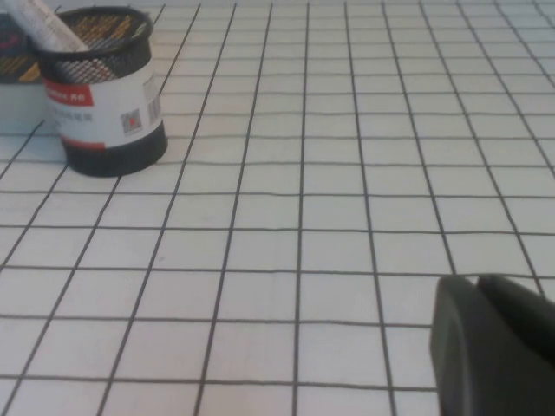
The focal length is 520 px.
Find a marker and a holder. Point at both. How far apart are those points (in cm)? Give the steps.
Marker: at (48, 24), depth ≈ 38.0 cm
Holder: at (102, 87), depth ≈ 37.3 cm
Gap in the image plane ≈ 6.2 cm
Depth gap = 38.0 - 37.3 = 0.7 cm
Straight-line distance = √(gap in the image plane² + depth gap²) = √(6.2² + 0.7²) = 6.2 cm
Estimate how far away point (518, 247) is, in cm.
34.2
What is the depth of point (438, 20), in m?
0.636
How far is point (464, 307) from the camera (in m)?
0.094
